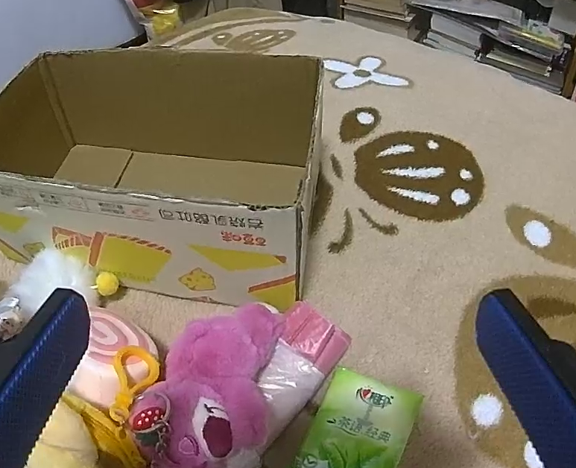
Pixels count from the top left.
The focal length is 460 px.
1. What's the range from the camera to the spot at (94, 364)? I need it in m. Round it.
Looks like 0.21 m.
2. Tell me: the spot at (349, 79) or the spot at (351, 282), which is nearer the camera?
The spot at (351, 282), it seems.
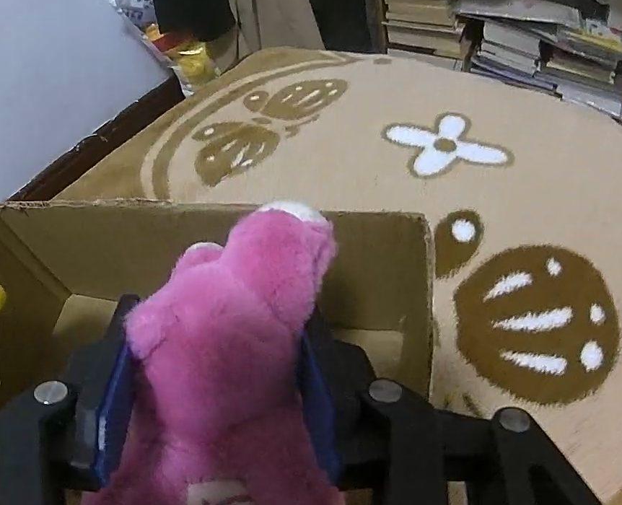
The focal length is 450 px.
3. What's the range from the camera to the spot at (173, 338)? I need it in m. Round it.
Looks like 0.10 m.
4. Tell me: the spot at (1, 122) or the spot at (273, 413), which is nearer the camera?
The spot at (273, 413), it seems.
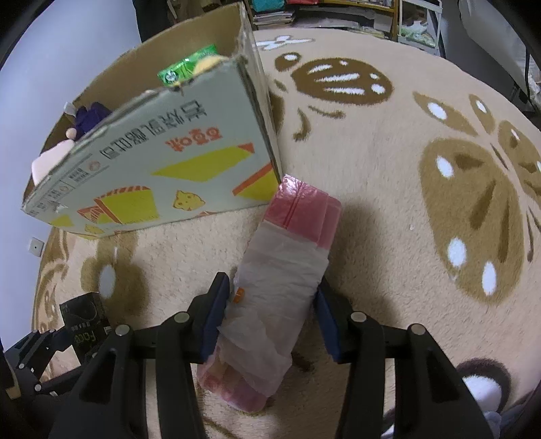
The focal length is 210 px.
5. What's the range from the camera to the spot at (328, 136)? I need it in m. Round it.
Looks like 0.16 m.
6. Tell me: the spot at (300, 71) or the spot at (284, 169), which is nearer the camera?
The spot at (284, 169), it seems.
